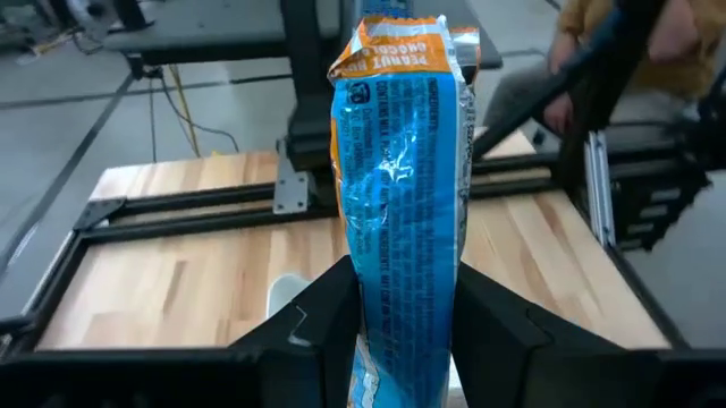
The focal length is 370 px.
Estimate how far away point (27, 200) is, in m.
1.904
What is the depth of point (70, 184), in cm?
197.3
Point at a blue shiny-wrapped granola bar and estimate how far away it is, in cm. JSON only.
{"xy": [399, 193], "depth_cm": 8.1}
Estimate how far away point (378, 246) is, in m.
0.084
